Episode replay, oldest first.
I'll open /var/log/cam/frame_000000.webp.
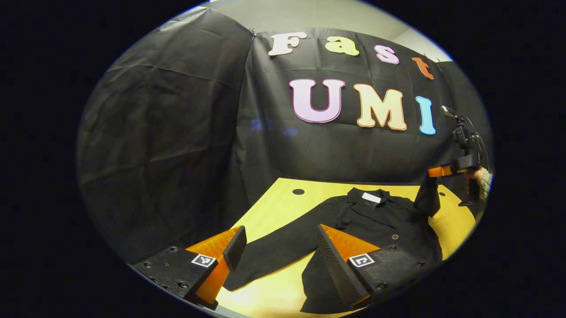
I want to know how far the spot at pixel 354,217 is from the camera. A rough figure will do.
33 centimeters
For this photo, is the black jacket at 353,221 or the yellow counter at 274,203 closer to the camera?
the black jacket
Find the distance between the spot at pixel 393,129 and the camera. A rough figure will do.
58 centimeters
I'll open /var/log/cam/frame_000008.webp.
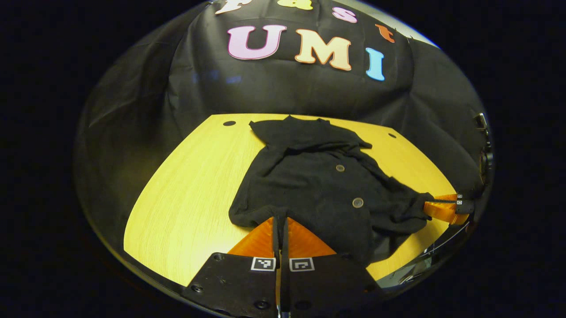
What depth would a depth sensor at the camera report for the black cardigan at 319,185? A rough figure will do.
26 centimeters
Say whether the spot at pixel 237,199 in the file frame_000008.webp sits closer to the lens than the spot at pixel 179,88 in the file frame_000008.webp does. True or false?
true
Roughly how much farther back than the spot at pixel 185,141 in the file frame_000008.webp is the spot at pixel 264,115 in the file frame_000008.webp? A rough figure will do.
22 centimeters
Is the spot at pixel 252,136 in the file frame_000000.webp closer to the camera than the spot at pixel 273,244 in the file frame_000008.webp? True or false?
false
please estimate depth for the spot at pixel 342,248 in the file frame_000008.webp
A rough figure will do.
15 centimeters
